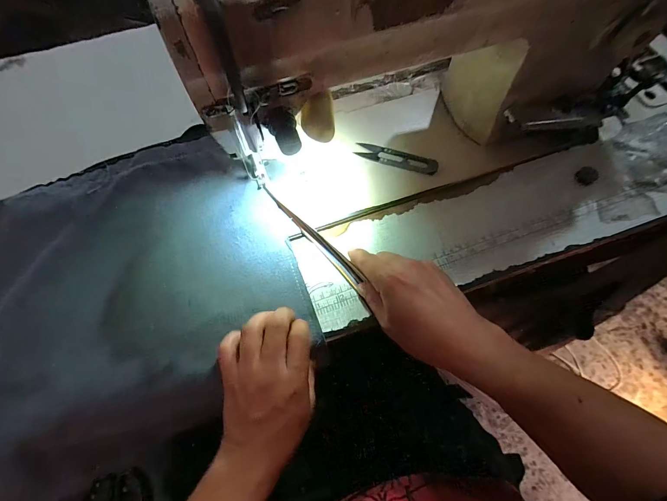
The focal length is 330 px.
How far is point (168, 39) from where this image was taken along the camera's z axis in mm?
199

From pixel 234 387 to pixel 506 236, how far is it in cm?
31.7

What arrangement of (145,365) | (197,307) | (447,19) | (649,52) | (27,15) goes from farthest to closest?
(27,15) → (649,52) → (197,307) → (145,365) → (447,19)

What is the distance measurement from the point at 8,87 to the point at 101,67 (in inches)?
5.69

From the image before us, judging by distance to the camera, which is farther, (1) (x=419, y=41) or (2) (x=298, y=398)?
(2) (x=298, y=398)

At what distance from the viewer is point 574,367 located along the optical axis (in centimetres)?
100.3

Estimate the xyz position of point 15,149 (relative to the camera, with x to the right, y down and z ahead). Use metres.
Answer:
(-0.489, -0.155, 0.503)

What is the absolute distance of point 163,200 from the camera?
374 millimetres

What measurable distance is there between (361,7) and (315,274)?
0.233 meters

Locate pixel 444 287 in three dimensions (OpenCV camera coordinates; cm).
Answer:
(9.5, 3.2, 28.1)

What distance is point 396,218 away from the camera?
37.4 cm

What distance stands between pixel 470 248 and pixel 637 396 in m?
1.065

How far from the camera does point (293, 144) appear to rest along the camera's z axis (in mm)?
267

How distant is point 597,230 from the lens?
367 mm

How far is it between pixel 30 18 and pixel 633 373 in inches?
99.65

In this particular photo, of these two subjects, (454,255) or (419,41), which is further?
(454,255)

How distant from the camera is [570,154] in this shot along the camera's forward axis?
0.396 m

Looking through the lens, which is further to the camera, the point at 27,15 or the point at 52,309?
the point at 27,15

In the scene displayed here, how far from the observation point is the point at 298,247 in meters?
0.362

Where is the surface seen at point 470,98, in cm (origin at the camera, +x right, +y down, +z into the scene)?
(16.1, -17.9, 38.5)

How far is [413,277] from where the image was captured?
277mm

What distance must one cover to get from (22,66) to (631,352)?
1.627 meters

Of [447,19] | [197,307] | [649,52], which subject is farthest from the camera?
[649,52]
